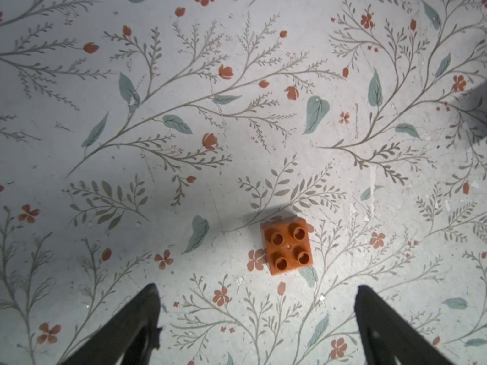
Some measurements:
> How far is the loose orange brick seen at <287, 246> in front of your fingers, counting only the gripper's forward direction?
5.0 centimetres
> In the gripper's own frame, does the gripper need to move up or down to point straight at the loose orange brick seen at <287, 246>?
down
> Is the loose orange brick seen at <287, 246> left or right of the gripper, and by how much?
1.7 centimetres to the right
